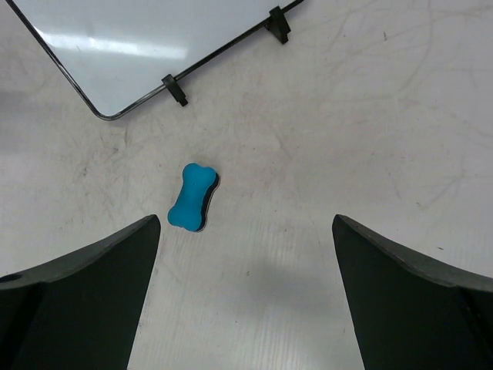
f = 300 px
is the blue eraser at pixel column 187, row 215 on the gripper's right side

No.

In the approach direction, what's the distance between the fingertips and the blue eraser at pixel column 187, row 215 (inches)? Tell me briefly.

4.0 inches in the pointing direction.

